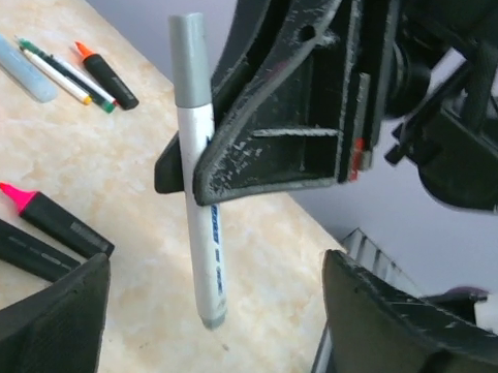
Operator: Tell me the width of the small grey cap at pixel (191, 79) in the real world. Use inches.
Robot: about 0.5 inches
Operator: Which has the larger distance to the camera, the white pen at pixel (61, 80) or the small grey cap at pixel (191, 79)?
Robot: the white pen
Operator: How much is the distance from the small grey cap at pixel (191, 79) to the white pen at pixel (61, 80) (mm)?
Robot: about 356 millimeters
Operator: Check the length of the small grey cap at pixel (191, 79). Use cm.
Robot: about 2.9 centimeters
